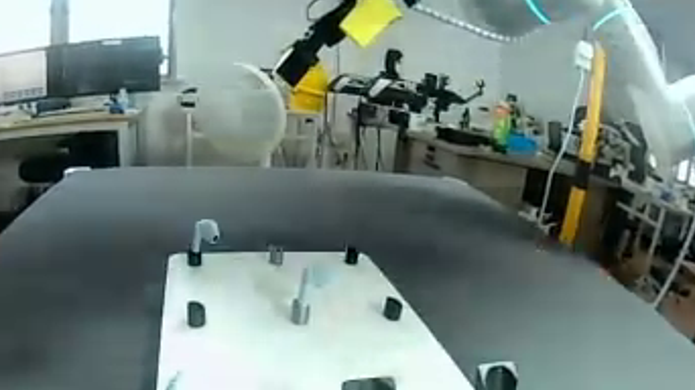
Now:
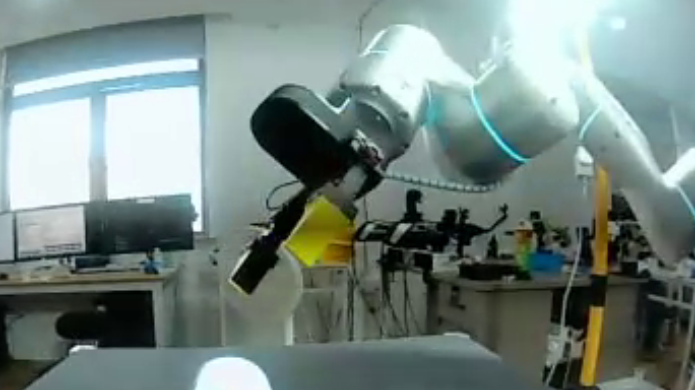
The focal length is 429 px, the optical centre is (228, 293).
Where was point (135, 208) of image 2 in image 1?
[99, 50]
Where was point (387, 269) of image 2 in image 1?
[358, 123]
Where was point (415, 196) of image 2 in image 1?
[396, 55]
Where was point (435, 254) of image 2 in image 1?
[413, 114]
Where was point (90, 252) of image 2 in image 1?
[51, 96]
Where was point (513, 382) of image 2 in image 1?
[522, 233]
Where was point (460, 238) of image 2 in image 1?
[438, 103]
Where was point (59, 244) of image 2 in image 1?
[19, 90]
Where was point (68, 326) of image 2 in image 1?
[30, 170]
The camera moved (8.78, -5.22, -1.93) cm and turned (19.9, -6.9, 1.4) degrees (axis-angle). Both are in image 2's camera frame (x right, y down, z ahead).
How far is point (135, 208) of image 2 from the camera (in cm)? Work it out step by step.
Match in image 1: (99, 50)
Lens distortion: too large to triangulate
Depth ~ 246.1 cm
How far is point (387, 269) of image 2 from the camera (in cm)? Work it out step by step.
Match in image 1: (358, 123)
Lens distortion: too large to triangulate
Depth ~ 217.1 cm
